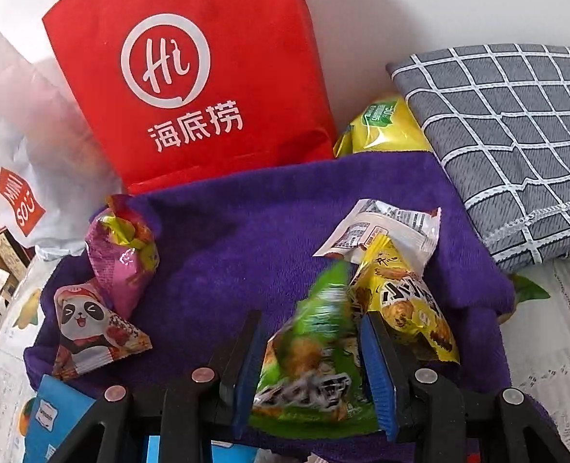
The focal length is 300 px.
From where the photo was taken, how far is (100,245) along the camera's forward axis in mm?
205

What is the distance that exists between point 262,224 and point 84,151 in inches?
9.25

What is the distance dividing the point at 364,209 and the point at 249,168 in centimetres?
11.0

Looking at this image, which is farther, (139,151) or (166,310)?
(139,151)

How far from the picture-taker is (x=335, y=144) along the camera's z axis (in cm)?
25.7

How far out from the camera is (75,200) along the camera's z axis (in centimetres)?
28.4

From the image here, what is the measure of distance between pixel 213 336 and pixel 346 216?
0.431ft

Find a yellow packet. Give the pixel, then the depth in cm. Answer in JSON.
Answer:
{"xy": [410, 306], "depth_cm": 10.7}

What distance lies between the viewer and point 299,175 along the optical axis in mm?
246

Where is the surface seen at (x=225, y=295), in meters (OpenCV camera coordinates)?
(-0.043, 0.045, 0.209)

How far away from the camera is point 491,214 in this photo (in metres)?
0.154

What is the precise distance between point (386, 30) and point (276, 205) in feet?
0.726

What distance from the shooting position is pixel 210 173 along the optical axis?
0.893ft

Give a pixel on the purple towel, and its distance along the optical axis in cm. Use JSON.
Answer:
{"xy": [259, 232], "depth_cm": 24.6}

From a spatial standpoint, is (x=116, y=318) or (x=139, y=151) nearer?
(x=116, y=318)

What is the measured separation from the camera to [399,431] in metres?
0.058

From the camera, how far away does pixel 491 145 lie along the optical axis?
0.588ft

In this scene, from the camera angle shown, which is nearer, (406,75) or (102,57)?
(102,57)

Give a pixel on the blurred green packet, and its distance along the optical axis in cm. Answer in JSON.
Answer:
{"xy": [313, 349], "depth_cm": 10.8}

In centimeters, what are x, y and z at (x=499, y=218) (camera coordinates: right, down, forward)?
(13.1, -0.9, 15.0)
